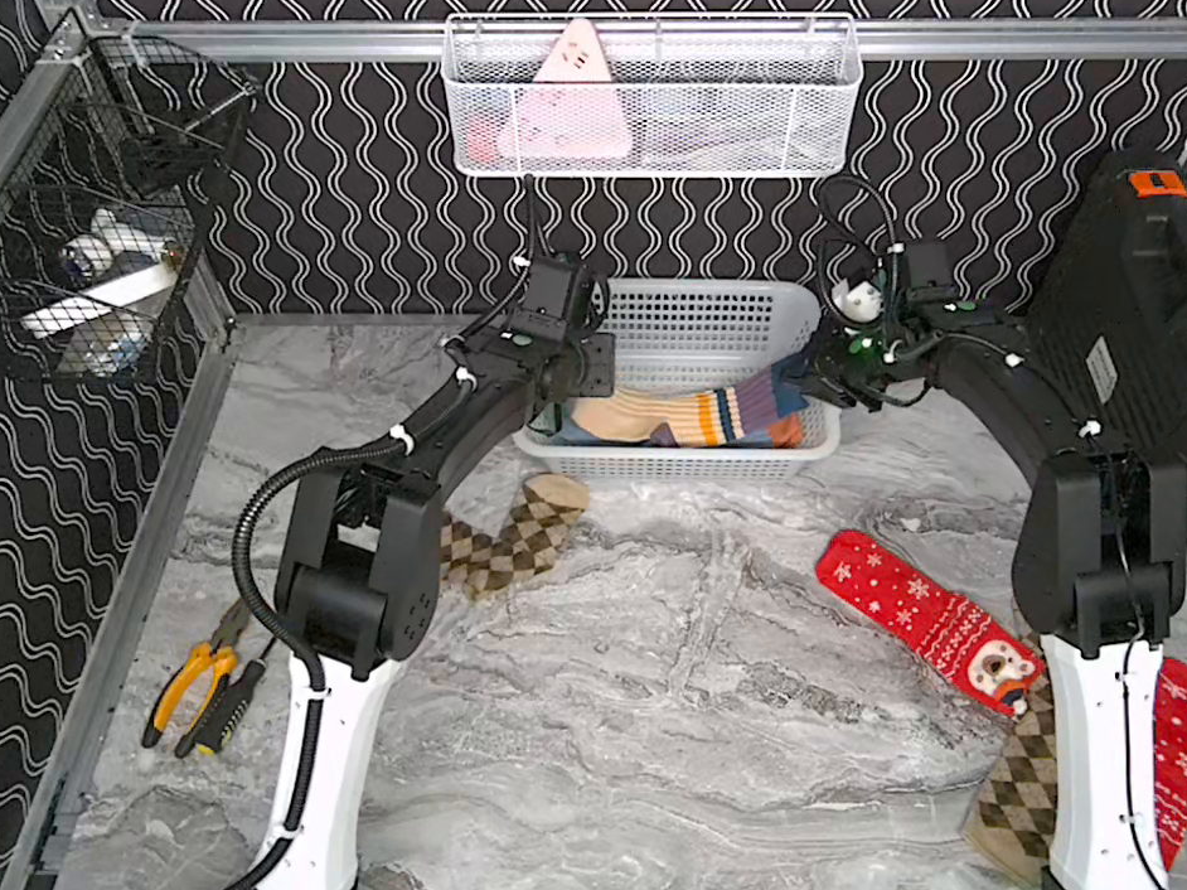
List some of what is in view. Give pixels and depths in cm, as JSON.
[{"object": "white items in black basket", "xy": [106, 315], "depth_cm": 74.4}, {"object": "pink triangular item", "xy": [573, 109], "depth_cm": 87.8}]
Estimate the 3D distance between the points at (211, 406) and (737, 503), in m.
0.652
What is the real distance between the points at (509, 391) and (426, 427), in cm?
9.0
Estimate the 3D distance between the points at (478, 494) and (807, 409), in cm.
37.7
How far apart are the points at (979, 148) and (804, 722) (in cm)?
67.0
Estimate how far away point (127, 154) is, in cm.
95.0
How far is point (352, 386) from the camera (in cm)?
116.8
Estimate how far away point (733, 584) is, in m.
0.989
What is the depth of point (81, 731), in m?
0.937
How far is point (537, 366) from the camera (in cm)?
76.8
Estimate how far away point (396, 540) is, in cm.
59.6
